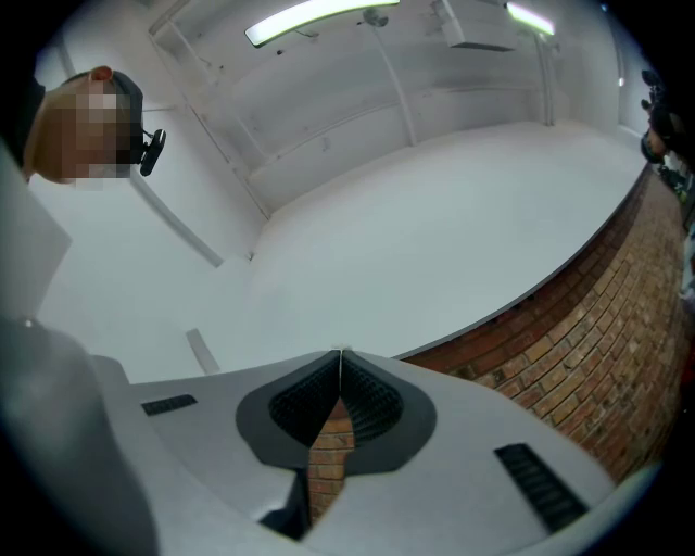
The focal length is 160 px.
What distance is the spot at pixel (302, 217) from the camera at?
A: 48.5 in B: 83.7 in C: 144.3 in
A
What distance is the spot at pixel (238, 210) from the camera at?
A: 49.2 in B: 76.8 in C: 31.5 in
A
What distance is the spot at pixel (468, 260) from the camera at?
A: 32.9 in B: 18.5 in
B
What distance is the spot at pixel (437, 355) from the camera at?
A: 32.2 in B: 18.7 in
B
